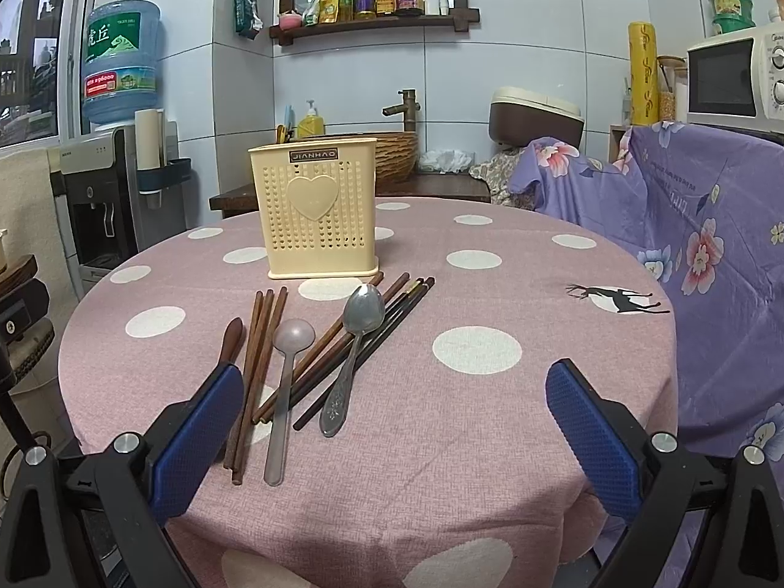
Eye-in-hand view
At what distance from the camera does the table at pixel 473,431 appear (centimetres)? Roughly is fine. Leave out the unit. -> 20
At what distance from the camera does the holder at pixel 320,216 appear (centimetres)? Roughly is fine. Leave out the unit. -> 41
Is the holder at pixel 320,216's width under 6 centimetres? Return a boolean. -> false
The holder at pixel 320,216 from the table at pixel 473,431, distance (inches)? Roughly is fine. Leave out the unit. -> 11
